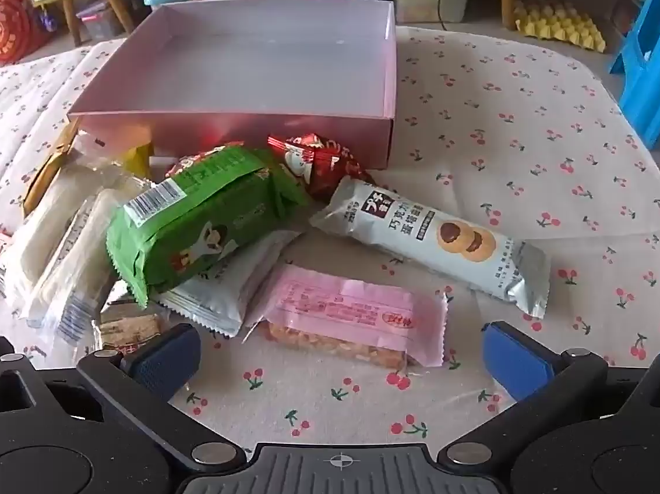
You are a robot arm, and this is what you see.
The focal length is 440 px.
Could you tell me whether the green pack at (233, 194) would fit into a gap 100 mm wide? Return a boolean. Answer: true
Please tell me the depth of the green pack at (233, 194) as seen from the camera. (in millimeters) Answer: 221
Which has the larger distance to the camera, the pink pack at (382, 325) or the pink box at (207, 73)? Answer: pink box
